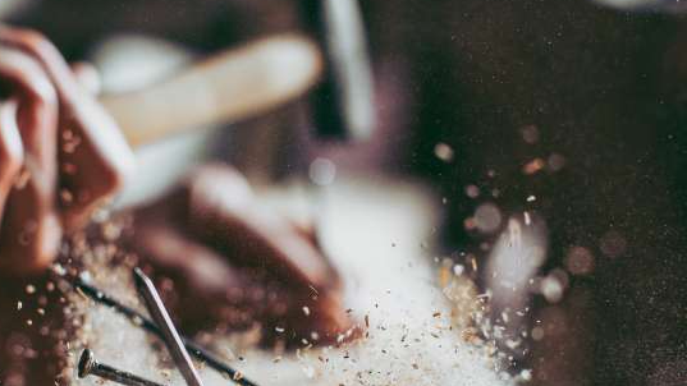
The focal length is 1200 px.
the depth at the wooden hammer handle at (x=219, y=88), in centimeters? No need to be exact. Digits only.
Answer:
55
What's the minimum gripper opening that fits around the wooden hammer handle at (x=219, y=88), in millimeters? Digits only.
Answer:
30
